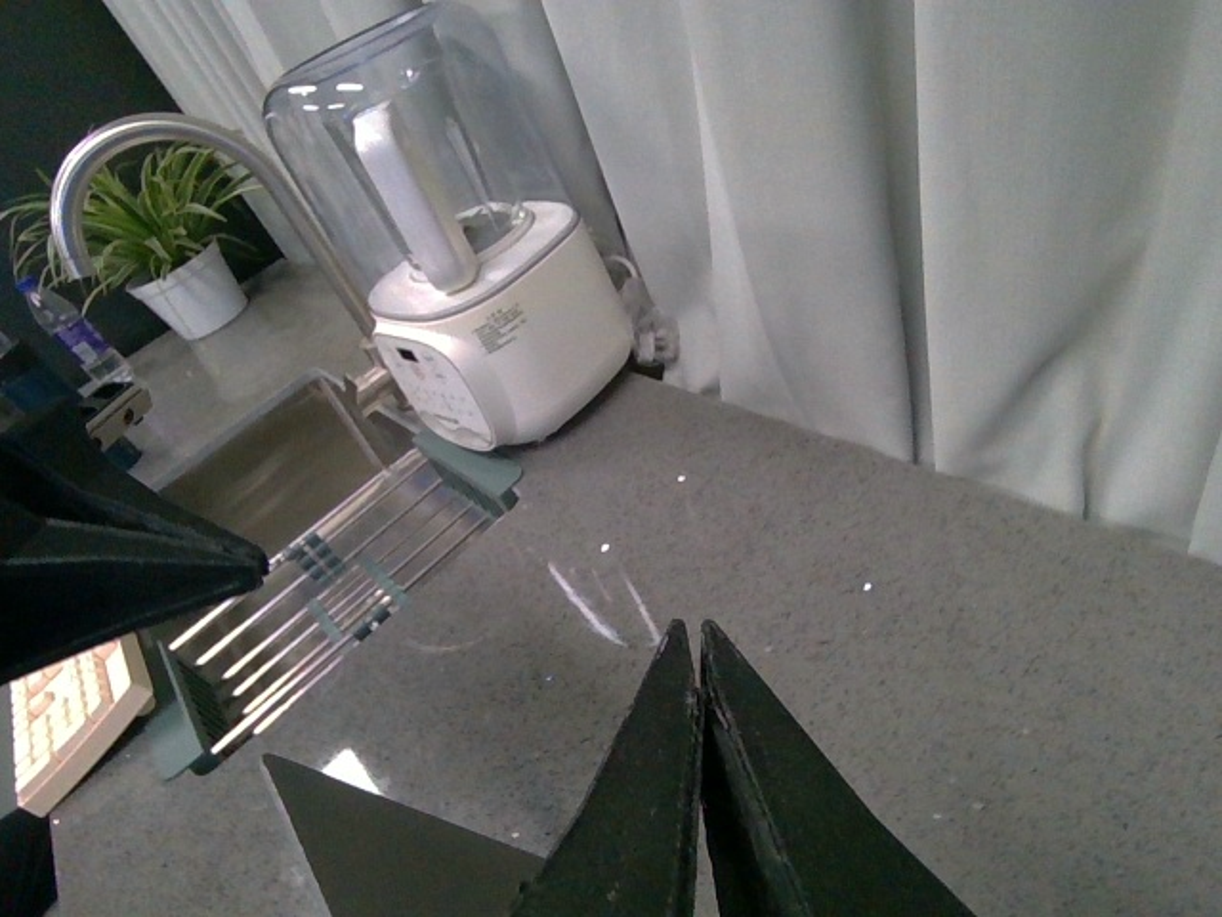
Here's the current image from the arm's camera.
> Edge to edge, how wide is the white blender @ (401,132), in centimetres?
Looks like 21 cm.
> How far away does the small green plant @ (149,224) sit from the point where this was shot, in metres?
About 1.26 m from the camera.
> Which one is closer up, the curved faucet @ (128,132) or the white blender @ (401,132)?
Looks like the white blender.
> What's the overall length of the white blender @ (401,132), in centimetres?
I'd put the white blender @ (401,132) at 35 cm.
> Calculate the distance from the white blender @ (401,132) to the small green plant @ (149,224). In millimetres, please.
That's roughly 924 mm.
